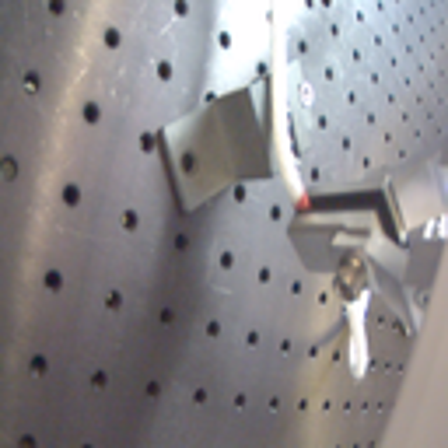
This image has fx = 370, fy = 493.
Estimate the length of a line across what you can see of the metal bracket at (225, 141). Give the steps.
Real size ≈ 4.2 cm
Opposite edges: (167, 166), (267, 125)
Size in pixels = sqrt((267 - 167)^2 + (166 - 125)^2) = 108 px
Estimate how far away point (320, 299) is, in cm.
21.9
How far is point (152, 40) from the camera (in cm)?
14.3
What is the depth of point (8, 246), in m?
0.11
